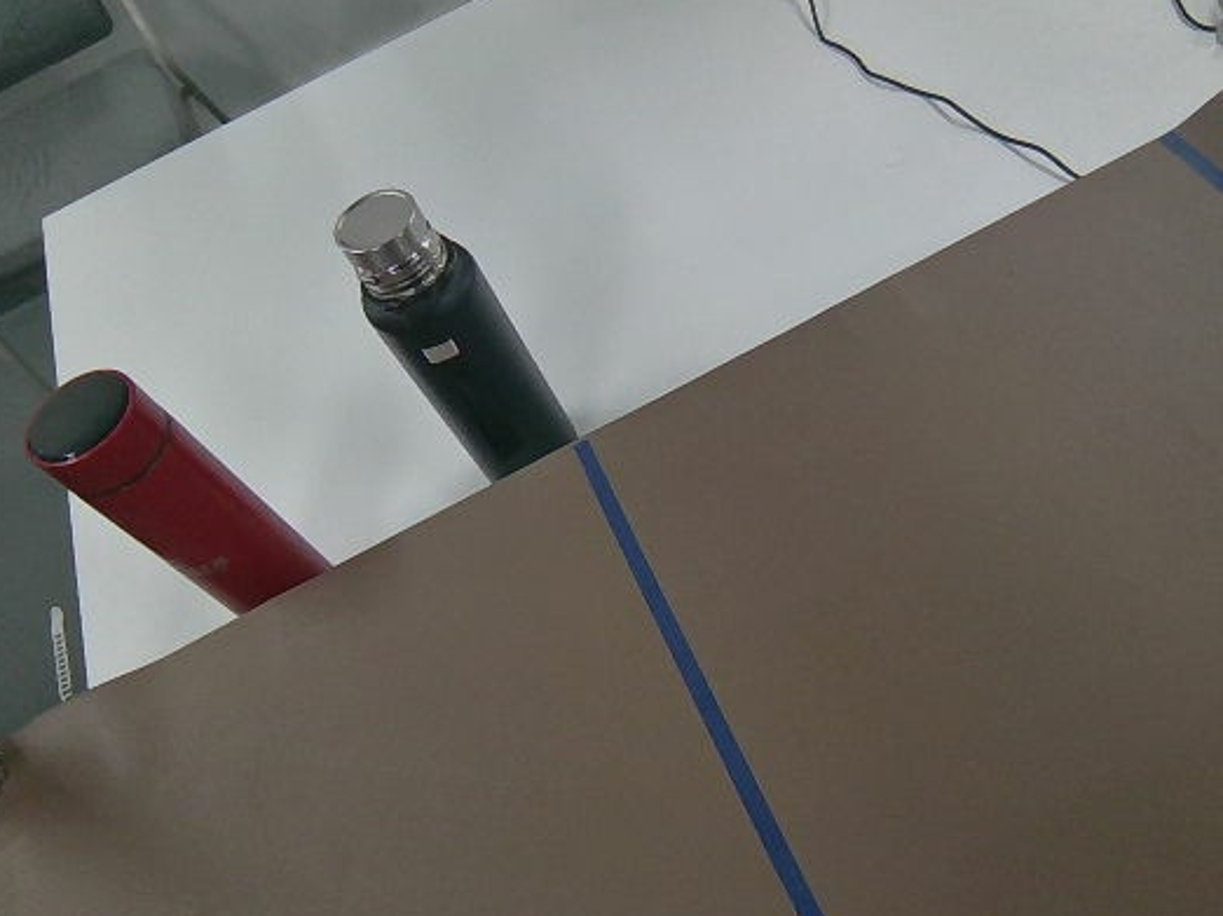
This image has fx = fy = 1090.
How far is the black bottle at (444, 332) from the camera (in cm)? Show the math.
Physical size ≈ 6.6 cm
Edge pixels: (398, 360), (497, 301)
Size in the image = √((497 − 398)² + (360 − 301)²) = 115 px
Distance = focal length × physical size / size in the image = 1090 × 6.6 / 115 = 62.6 cm
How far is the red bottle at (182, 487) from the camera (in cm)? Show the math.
Physical size ≈ 6.0 cm
Edge pixels: (139, 539), (211, 455)
Size in the image = √((211 − 139)² + (539 − 455)²) = 111 px
Distance = focal length × physical size / size in the image = 1090 × 6.0 / 111 = 58.9 cm
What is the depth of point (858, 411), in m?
0.607
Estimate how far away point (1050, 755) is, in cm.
48.6
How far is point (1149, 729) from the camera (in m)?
0.482
